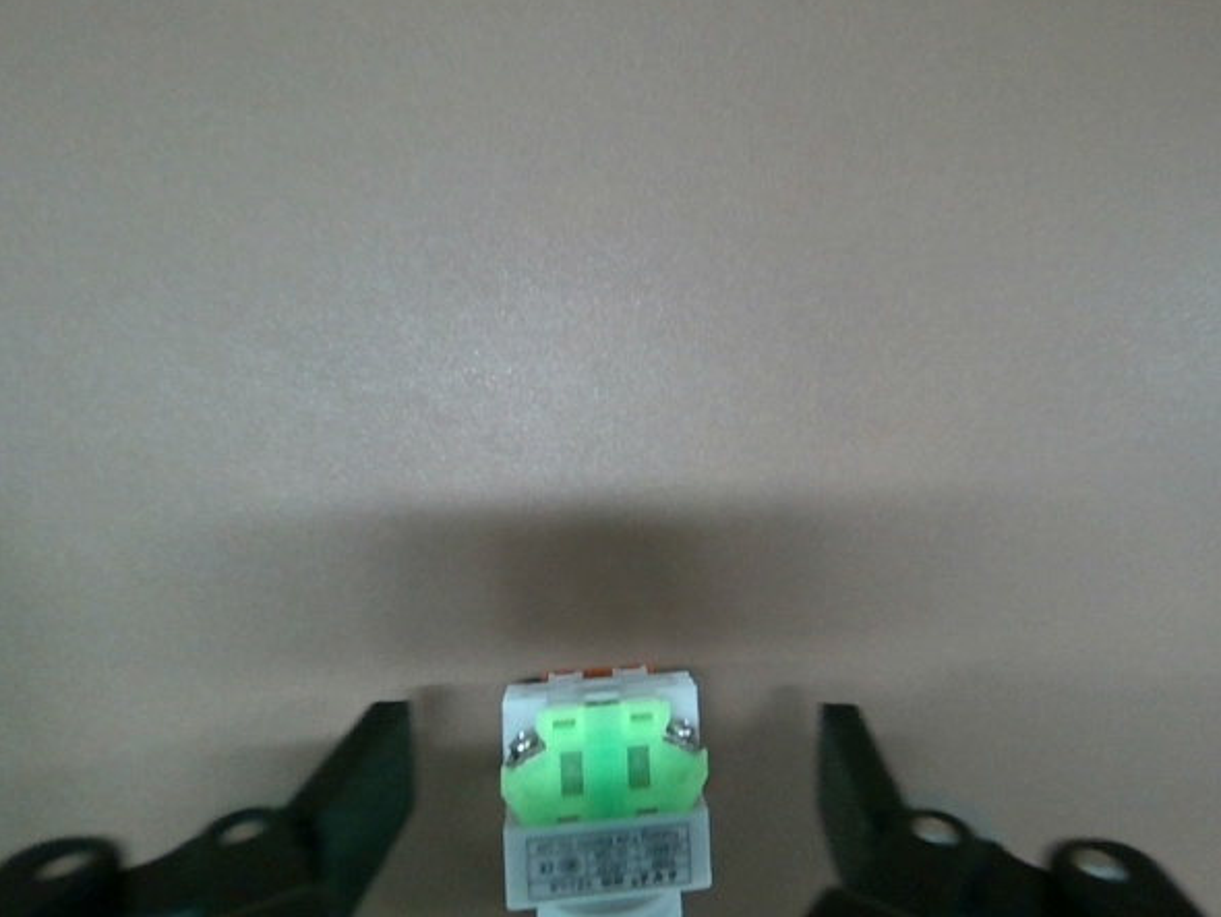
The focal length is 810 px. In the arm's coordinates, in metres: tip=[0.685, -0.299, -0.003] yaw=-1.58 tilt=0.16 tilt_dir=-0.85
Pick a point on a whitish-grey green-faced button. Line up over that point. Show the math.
Whitish-grey green-faced button: pixel (607, 795)
Where the gripper would land: (616, 732)
Gap right in the image ≈ -0.002 m
Gap up in the image ≈ -0.006 m
Image right, in the arm's axes = (cos(yaw), sin(yaw)) = (cos(-1.58), sin(-1.58)) = (-0.009, -1.000)
Image up, in the arm's axes = (-sin(yaw), cos(yaw)) = (1.000, -0.009)
Move = gap right × image right + gap up × image up = -0.002 × (-0.009, -1.000) + (-0.006) × (1.000, -0.009) = (-0.006, 0.002) m
New position = tip + move = (0.685, -0.299) + (-0.006, 0.002) = (0.679, -0.297) m
Distance to move = √((-0.006)² + 0.002²) = 0.006 m
Lined up before moving (within 0.02 m)? 0.006 < 0.02, so yes
